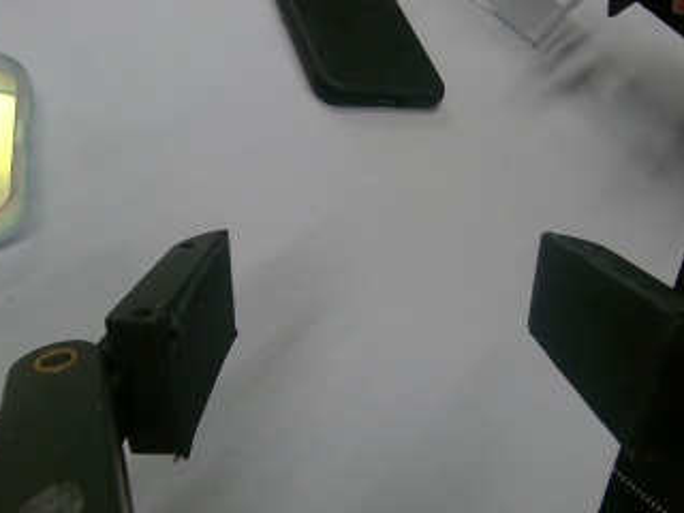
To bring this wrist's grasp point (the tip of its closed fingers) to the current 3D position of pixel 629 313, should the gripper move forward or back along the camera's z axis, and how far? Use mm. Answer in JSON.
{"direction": "back", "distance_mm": 34}

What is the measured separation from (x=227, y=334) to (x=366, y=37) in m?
0.201

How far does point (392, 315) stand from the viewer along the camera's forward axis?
18.0 centimetres

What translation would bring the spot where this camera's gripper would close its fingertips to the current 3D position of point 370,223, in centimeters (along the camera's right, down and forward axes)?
(0.4, -1.6, 8.6)

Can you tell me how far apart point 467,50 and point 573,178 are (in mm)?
106

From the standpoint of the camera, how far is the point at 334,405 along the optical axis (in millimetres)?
154

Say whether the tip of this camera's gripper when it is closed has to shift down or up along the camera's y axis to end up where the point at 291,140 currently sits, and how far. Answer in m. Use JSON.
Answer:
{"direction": "up", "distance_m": 0.053}

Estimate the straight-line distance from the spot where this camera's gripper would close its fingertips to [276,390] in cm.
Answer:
6.3

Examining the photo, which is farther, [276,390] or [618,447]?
[618,447]

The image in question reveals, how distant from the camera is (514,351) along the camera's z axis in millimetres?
193

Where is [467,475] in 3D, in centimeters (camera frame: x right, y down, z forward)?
(4.3, 7.5, 15.9)

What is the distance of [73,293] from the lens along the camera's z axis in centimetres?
14.0

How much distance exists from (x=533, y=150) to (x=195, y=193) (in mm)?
196

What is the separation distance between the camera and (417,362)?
0.571 ft

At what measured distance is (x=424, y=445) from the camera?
159mm

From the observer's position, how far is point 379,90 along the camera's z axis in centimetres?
22.9

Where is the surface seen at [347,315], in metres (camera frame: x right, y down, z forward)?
(0.002, 0.022, 0.172)

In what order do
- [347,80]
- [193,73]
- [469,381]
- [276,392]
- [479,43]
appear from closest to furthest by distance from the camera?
[276,392], [469,381], [193,73], [347,80], [479,43]

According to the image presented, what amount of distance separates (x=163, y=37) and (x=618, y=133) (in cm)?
29.4

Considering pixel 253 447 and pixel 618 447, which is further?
pixel 618 447

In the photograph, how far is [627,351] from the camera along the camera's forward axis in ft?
0.256

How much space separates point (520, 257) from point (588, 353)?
0.142 metres

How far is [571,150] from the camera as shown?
0.938 ft

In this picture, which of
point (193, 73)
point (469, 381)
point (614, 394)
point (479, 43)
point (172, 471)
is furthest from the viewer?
point (479, 43)

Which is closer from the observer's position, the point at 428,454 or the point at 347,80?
the point at 428,454

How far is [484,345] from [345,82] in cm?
13.6

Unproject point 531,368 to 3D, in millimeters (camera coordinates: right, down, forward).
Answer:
(78, 47, 193)
